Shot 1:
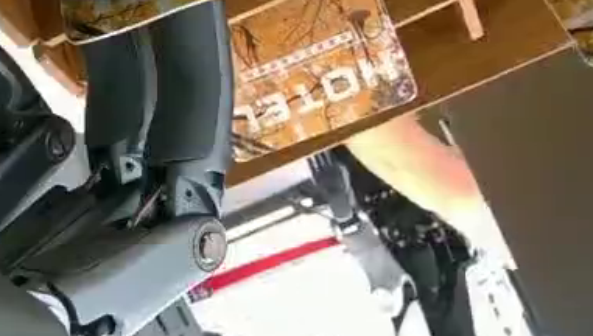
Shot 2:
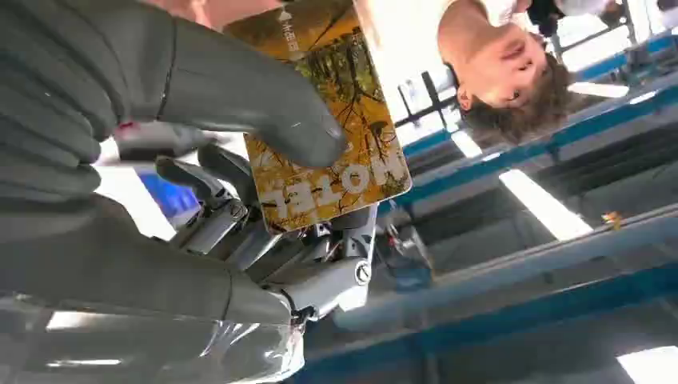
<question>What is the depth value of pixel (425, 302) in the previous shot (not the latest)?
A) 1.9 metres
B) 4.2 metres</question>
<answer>A</answer>
